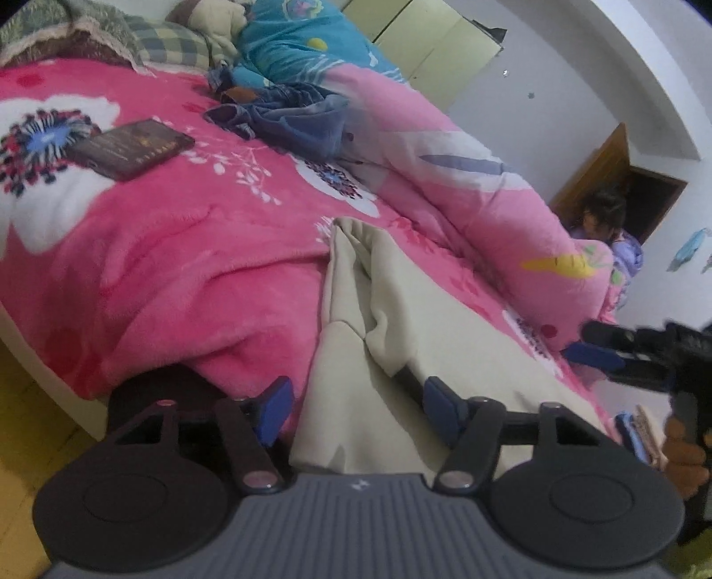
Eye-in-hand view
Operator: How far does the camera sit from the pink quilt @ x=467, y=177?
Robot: 649 millimeters
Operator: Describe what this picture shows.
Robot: A gripper is at the edge of a bed with a pink flowered cover, where a pale garment hangs partly over the side, with denim, a dark flat object and colourful bedding behind it.
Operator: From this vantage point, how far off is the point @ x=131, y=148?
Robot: 227 millimeters
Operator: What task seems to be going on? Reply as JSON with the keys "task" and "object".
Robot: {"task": "handling or folding clothing", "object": "pale garment"}
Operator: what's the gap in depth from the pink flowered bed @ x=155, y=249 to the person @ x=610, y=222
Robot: 826 millimeters
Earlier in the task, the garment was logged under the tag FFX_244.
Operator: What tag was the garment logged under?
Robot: The tag was FFX_244.
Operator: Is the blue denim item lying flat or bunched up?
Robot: The blue denim item is bunched up.
